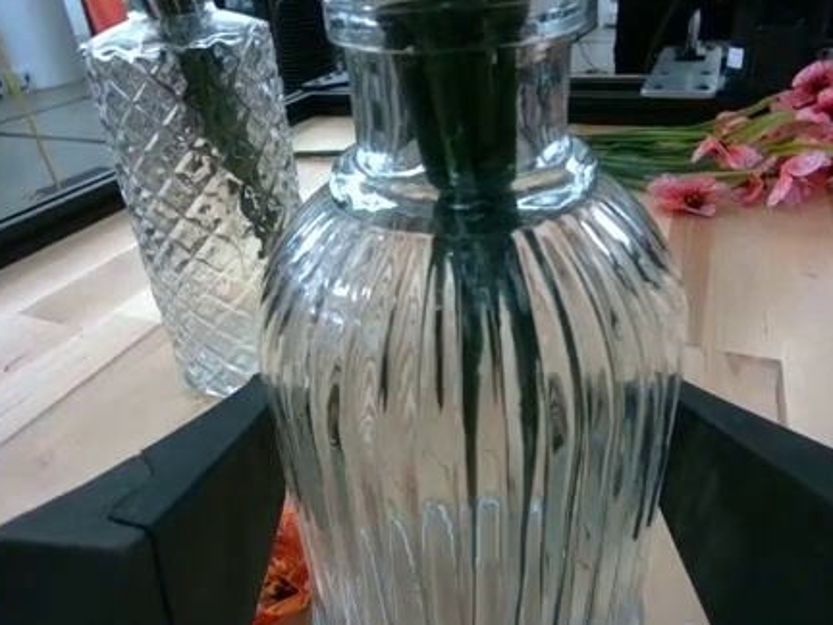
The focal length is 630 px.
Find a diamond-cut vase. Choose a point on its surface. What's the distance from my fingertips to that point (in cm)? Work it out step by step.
Where the fingertips would meet: pixel (470, 402), depth: about 11.0 cm
Diamond-cut vase: pixel (186, 191), depth: about 18.3 cm
Ahead = object depth - fingertip depth = 18.3 - 11.0 = 7.3 cm
Right of the fingertips: about -7.7 cm
Down from the fingertips: about -4.9 cm
Distance = sqrt(ahead^2 + right^2 + down^2) = sqrt(7.3^2 + (-7.7)^2 + (-4.9)^2) = 11.7 cm
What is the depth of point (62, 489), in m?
0.183
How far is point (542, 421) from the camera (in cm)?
7.6
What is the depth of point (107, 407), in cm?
21.5
